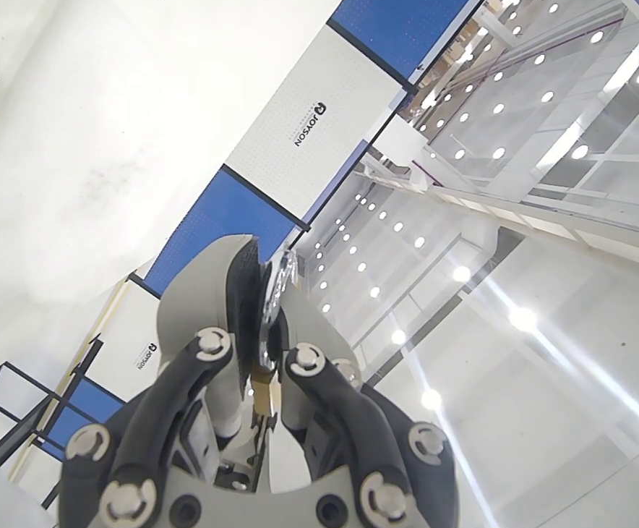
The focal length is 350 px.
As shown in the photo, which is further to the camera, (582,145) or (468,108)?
(468,108)

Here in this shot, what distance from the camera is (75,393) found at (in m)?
4.522

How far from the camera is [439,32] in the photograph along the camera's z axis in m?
3.056

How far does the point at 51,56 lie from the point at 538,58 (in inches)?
450.88

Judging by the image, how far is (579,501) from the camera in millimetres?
4987

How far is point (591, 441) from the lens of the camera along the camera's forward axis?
5.181 metres

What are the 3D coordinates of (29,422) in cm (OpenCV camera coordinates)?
(-175.3, 96.3, 178.0)

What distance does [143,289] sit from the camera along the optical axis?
4093mm

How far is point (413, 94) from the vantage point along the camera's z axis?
322.9 cm

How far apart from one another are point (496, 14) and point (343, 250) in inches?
297.56

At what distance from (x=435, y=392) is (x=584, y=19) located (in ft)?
28.097

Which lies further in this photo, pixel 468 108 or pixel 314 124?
pixel 468 108

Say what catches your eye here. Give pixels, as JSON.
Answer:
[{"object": "lock", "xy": [267, 396]}]

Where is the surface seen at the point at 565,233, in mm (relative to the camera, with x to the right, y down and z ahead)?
(4184, -520, 6382)

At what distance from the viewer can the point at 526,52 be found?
9.108 meters

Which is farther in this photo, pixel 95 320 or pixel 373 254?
pixel 373 254

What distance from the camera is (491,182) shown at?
27.738 feet

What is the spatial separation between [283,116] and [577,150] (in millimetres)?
6588
